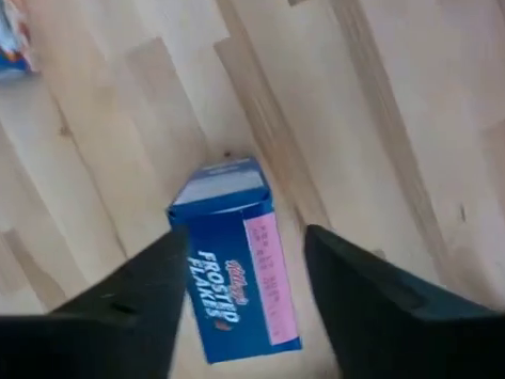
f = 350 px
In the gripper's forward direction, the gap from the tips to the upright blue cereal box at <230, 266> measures 2 cm.
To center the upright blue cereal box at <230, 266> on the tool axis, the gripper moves 1 cm to the left and 2 cm down.
